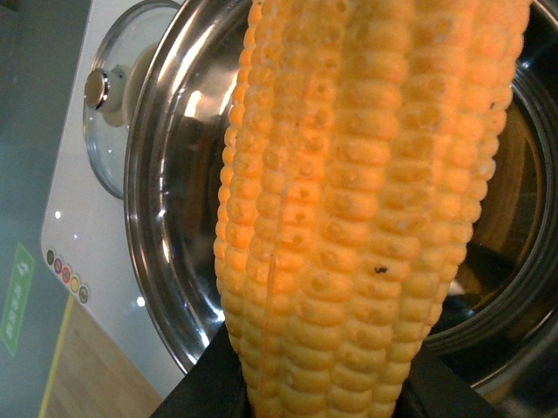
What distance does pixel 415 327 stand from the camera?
61 mm

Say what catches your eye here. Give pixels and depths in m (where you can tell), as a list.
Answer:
- corn (367, 218): 0.057 m
- lid (121, 88)
- pot (166, 218): 0.203 m

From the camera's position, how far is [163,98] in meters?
0.190

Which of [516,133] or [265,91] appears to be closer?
[265,91]

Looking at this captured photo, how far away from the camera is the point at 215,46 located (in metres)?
0.182

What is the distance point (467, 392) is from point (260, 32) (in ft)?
0.250

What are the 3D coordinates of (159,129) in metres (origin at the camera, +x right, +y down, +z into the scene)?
(-0.067, -0.047, 0.195)

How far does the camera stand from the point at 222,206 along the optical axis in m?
0.071

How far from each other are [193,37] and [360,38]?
5.88 inches

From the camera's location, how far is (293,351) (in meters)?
0.061

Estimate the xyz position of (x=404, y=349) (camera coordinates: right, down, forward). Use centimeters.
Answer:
(2.2, 2.4, 6.1)

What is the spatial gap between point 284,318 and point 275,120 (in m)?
0.035

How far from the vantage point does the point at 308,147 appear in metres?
0.059

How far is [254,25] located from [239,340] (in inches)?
2.47

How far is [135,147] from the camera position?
19.4cm

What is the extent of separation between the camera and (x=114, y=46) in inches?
17.02

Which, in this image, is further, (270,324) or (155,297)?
(155,297)
